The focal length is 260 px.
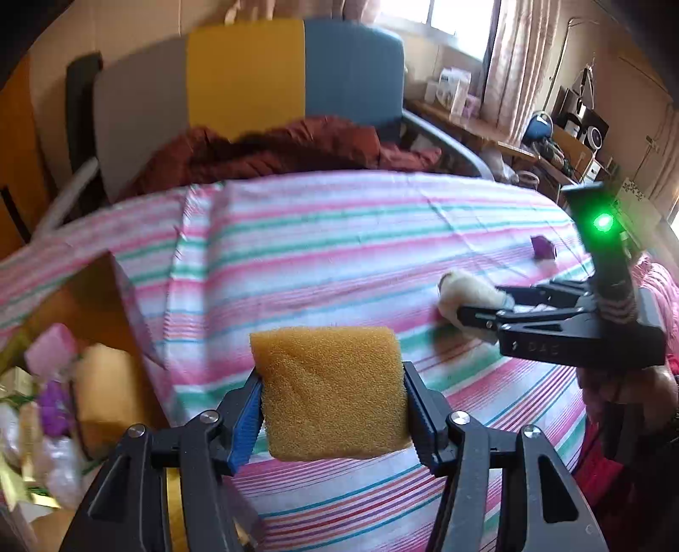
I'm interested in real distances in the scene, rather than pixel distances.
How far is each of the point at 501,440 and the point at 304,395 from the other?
7.3 cm

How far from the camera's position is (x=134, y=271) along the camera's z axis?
0.231m

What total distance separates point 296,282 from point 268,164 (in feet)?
0.973

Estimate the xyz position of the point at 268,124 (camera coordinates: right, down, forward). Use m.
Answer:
(-0.210, -0.555, 0.691)

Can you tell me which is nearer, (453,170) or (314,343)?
(314,343)

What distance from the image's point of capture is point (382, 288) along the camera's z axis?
25.2cm

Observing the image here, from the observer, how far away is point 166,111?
534mm

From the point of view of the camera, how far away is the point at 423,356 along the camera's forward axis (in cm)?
21.1

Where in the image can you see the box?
[127, 305]

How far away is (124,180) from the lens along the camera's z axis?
24.47 inches

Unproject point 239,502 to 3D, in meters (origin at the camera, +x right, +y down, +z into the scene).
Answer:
(-0.063, 0.138, 0.126)

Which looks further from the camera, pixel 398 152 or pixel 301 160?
pixel 398 152

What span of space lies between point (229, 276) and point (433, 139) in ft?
2.609

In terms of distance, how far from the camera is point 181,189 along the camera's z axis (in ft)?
1.078

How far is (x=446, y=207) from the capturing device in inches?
14.41

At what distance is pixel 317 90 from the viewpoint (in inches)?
25.57

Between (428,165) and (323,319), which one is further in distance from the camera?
(428,165)

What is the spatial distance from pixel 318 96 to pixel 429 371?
2.825ft
